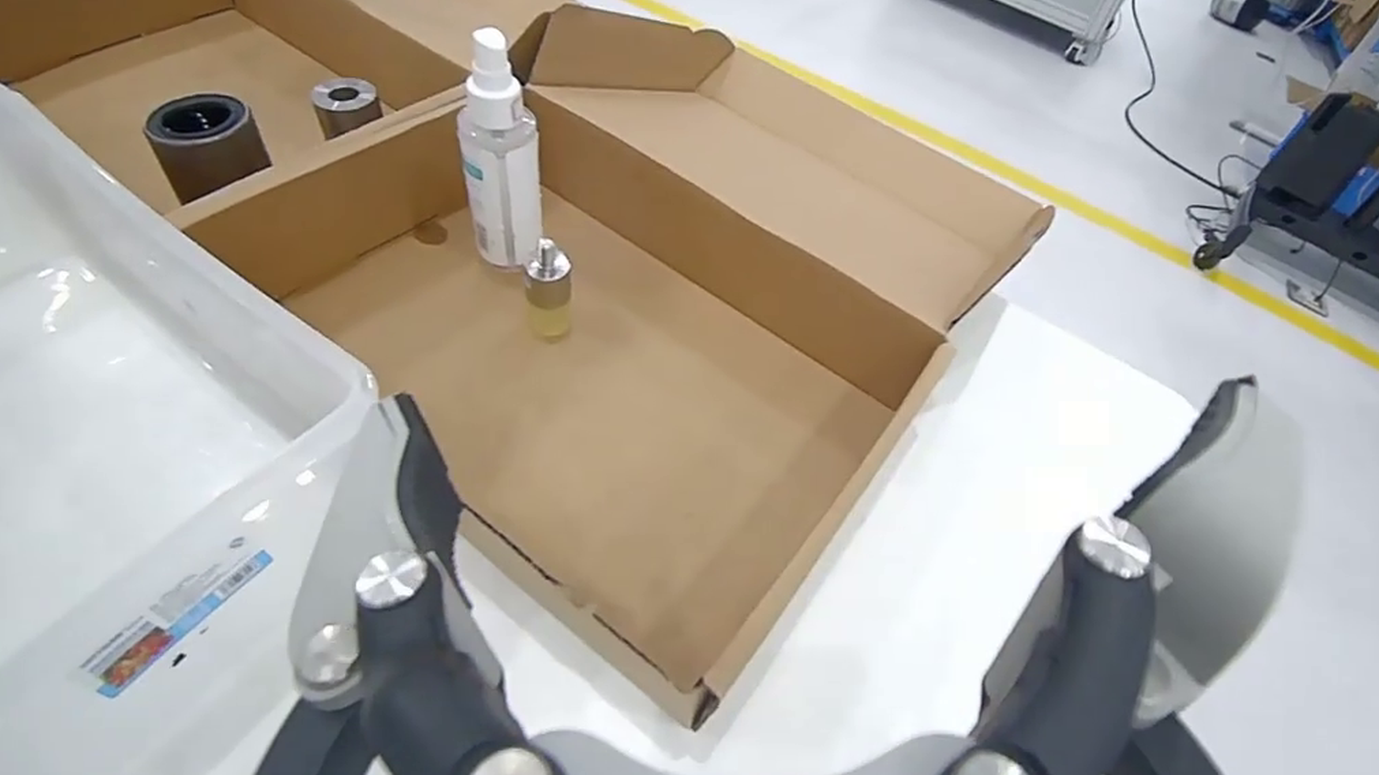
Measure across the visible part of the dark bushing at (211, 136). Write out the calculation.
Real size ≈ 5.1 cm
Endpoints: (159, 161), (253, 117)
Size in pixels = √((253 − 159)² + (161 − 117)²) = 104 px
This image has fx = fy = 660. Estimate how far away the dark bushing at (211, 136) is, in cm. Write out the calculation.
Distance = focal length × real size / size in pixels = 660 × 5.1 / 104 = 32.4 cm
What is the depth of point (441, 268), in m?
0.401
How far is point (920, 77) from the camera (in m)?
2.208
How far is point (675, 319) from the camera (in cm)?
41.3
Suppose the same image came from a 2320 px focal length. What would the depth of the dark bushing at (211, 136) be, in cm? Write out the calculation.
Distance = focal length × real size / size in pixels = 2320 × 5.1 / 104 = 113.8 cm
